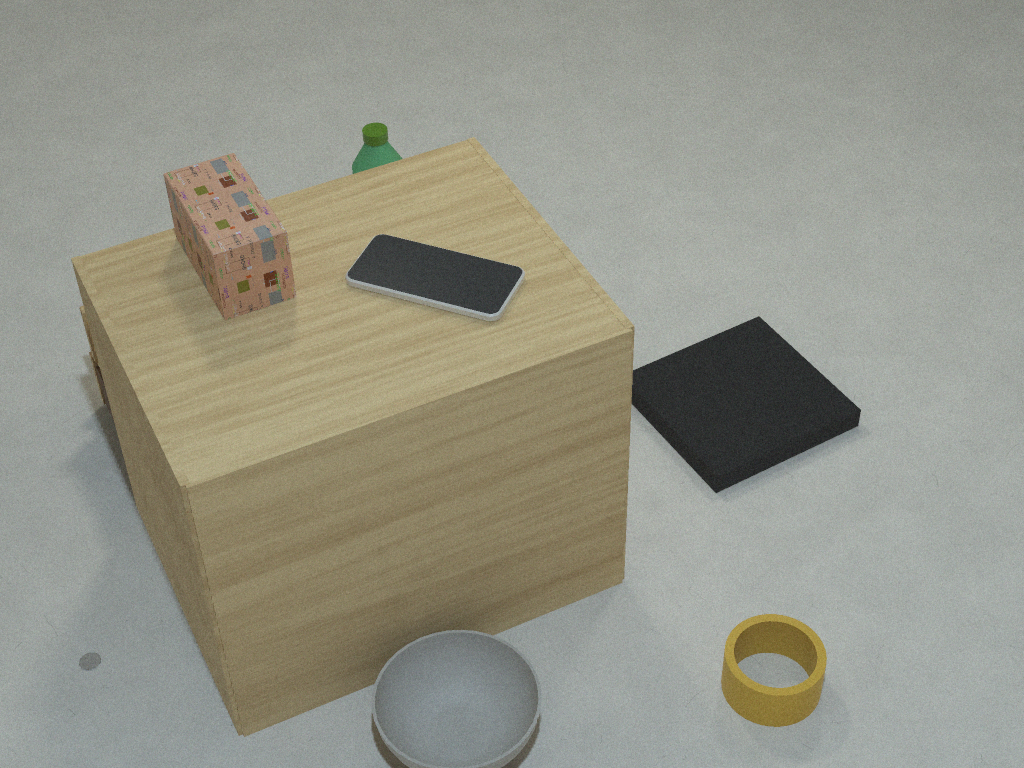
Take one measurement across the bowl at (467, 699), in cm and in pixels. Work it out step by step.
Physical size: about 15.2 cm
Opposite edges: (372, 699), (541, 699)
Size in pixels = 541 - 372 = 169 px
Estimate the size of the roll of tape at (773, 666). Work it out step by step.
Physical size: about 10.4 cm
Opposite edges: (765, 725), (781, 615)
Size in pixels = sqrt((781 - 765)^2 + (725 - 615)^2) = 111 px
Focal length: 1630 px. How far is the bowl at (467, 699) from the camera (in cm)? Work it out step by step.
Depth = focal length * physical size / size in pixels = 1630 * 15.2 / 169 = 146.6 cm
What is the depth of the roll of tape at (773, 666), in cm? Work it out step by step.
Depth = focal length * physical size / size in pixels = 1630 * 10.4 / 111 = 152.7 cm
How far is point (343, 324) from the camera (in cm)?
140.3
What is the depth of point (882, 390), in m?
1.813
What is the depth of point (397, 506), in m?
1.393
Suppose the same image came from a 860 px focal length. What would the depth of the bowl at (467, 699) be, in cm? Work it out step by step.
Depth = focal length * physical size / size in pixels = 860 * 15.2 / 169 = 77.3 cm
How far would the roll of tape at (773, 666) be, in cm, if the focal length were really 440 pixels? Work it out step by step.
Depth = focal length * physical size / size in pixels = 440 * 10.4 / 111 = 41.2 cm
